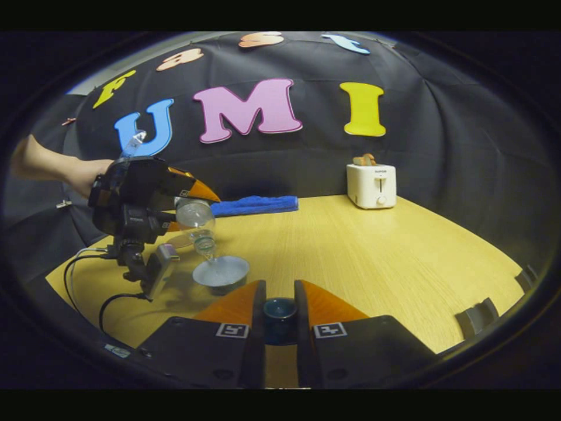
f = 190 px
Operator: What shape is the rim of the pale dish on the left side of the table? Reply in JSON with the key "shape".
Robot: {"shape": "round"}
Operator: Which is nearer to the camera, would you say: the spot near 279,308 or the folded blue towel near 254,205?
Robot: The spot near 279,308.
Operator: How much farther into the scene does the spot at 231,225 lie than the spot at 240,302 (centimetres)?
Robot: 48.7 centimeters.
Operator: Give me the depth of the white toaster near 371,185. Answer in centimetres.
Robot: 53.2 centimeters.
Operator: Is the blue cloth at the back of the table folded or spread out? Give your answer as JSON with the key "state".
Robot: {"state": "folded"}
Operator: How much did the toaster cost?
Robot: I can't tell the toaster's price from the photo.
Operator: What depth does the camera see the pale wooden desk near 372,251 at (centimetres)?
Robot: 33.4 centimeters.
